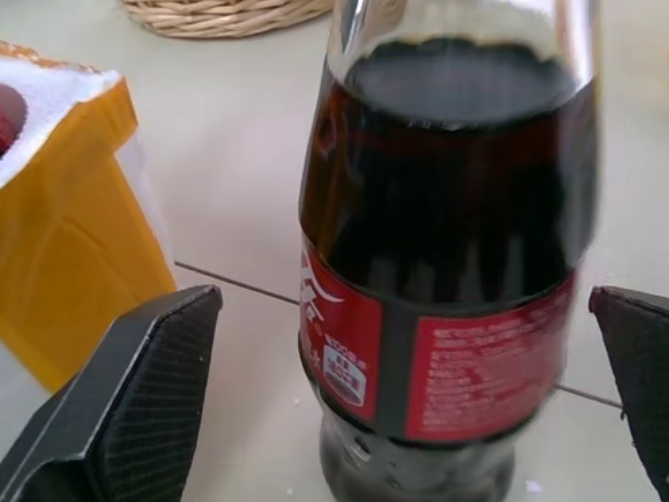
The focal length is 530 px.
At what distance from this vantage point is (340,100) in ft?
0.232

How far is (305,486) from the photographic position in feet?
0.537

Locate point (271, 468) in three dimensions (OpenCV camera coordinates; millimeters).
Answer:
(-20, 70, 167)

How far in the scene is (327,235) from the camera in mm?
91

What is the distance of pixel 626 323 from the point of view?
9.0 cm

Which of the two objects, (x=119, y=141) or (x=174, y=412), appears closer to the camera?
(x=174, y=412)

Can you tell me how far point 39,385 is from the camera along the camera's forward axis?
114 mm

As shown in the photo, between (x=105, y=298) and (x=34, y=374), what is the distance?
0.023 metres

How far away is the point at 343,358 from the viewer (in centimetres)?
9.9

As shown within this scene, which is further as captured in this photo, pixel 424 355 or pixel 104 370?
pixel 424 355

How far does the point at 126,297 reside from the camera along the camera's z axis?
0.132m

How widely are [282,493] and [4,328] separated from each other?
0.321ft

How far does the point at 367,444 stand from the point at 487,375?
0.034 m

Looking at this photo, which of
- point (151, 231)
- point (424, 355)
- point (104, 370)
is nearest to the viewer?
point (104, 370)

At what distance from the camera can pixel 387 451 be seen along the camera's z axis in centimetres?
11.1

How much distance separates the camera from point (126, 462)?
6.1 centimetres

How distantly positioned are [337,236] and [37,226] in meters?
0.061

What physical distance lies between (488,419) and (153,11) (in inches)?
14.99

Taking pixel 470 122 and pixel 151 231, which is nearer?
pixel 470 122

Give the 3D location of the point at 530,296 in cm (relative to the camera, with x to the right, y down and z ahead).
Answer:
(3.3, 0.8, 8.9)

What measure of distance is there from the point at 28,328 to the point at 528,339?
0.322 ft

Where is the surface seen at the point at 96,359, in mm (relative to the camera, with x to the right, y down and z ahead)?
(-31, 14, 68)

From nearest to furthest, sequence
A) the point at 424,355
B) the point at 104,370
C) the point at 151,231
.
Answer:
the point at 104,370 < the point at 424,355 < the point at 151,231
